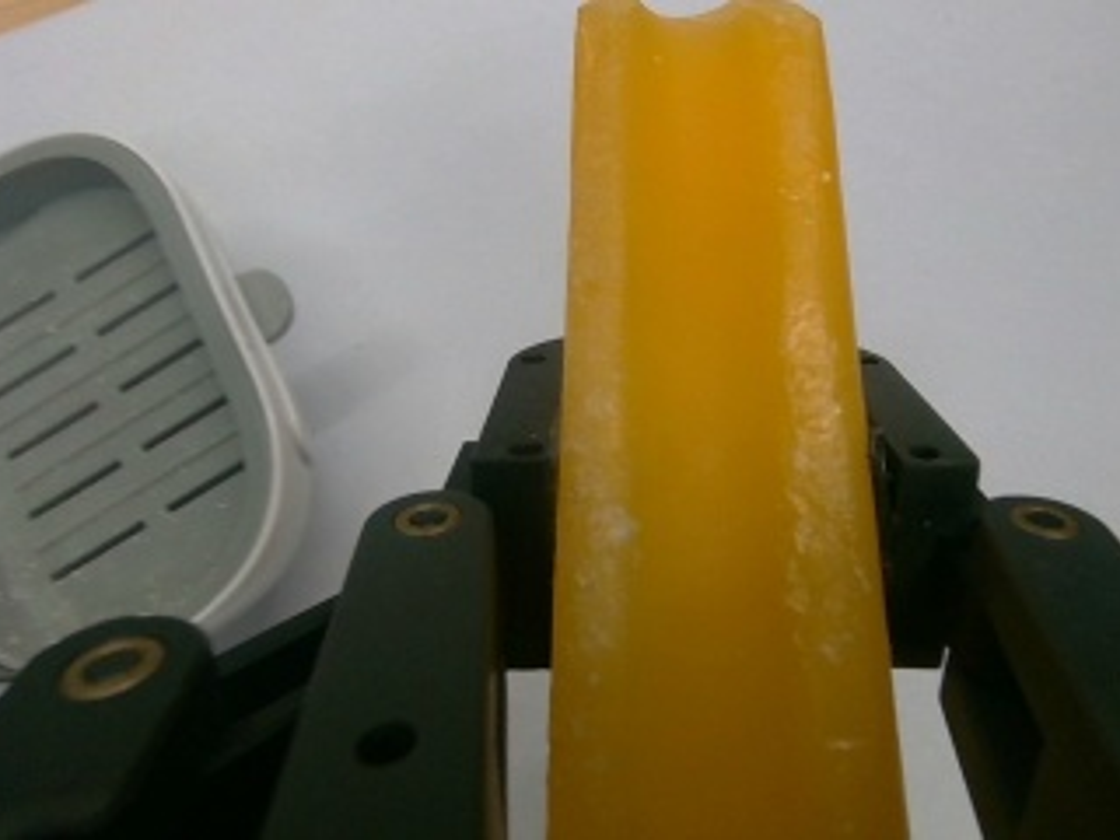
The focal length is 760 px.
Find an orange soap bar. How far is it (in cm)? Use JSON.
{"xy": [722, 712], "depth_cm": 6.8}
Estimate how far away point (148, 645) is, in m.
0.061
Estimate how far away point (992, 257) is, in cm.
26.1
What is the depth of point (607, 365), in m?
0.081
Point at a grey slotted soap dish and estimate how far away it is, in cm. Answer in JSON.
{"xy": [106, 463], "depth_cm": 17.7}
